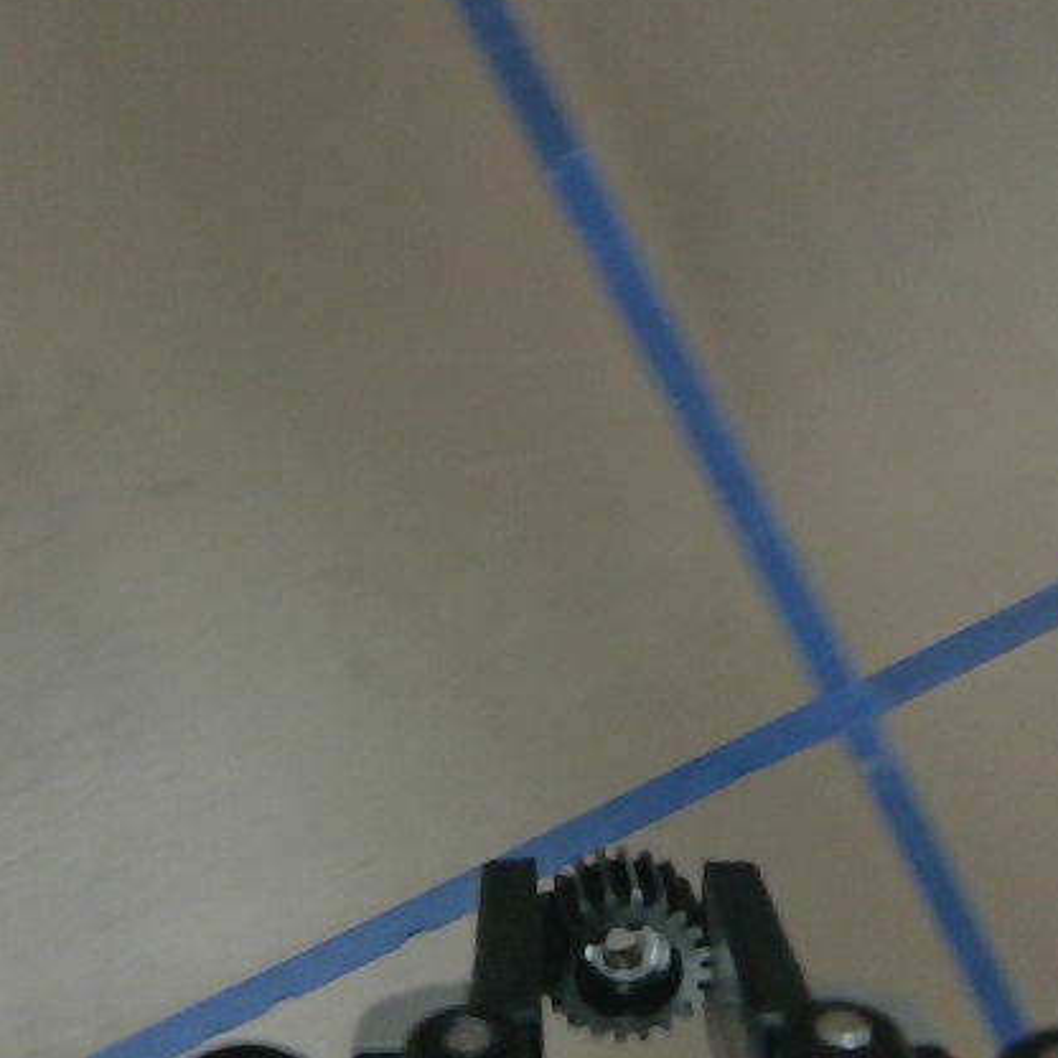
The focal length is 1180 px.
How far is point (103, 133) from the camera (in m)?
0.230
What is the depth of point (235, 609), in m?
0.255
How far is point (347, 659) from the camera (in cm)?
26.0
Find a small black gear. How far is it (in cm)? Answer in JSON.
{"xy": [624, 944], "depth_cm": 16.4}
